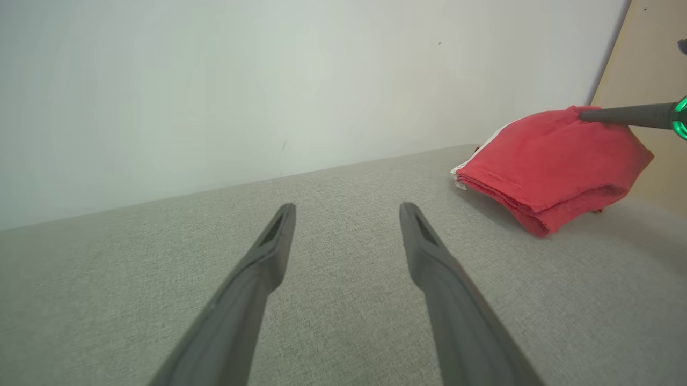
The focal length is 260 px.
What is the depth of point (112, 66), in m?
0.36
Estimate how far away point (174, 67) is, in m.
0.40
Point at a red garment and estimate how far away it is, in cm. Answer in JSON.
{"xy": [561, 164], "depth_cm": 27.9}
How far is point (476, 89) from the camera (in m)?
0.73
